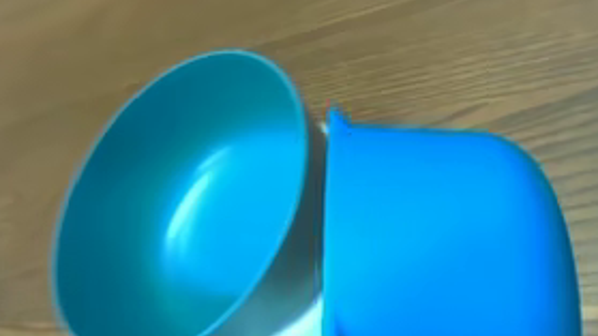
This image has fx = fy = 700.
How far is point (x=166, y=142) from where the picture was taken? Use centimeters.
42.4 cm

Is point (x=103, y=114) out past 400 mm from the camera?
yes

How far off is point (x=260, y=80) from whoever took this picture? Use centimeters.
37.4 cm

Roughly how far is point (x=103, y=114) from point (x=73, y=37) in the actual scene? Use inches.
5.7 in

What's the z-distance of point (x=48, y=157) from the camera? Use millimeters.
644 mm

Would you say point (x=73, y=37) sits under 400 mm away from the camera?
no

